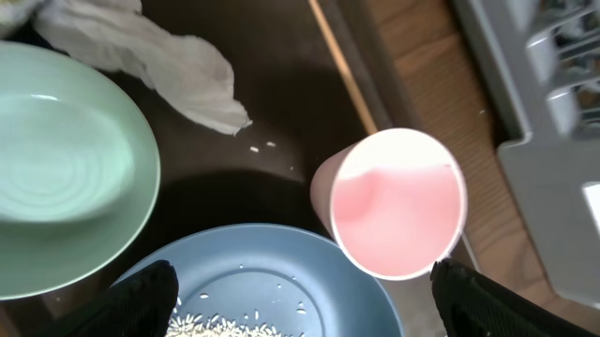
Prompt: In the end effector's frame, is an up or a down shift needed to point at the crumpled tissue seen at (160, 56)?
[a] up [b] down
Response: [a] up

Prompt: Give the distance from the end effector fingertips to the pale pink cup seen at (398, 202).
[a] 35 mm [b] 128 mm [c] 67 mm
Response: [b] 128 mm

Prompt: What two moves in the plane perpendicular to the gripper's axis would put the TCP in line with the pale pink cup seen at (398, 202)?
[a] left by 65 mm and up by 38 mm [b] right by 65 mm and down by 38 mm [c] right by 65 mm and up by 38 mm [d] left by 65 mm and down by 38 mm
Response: [b] right by 65 mm and down by 38 mm

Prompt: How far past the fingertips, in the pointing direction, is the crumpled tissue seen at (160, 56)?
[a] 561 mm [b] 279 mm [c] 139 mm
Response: [c] 139 mm

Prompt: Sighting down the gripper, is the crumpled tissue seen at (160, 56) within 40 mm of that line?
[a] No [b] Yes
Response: [a] No

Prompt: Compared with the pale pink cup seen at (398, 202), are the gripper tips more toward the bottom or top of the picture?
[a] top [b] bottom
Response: [b] bottom

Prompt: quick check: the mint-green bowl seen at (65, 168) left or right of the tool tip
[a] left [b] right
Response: [a] left

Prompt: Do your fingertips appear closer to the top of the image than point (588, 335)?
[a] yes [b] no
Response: [a] yes

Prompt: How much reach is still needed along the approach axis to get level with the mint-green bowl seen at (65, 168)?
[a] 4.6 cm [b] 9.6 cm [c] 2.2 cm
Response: [b] 9.6 cm

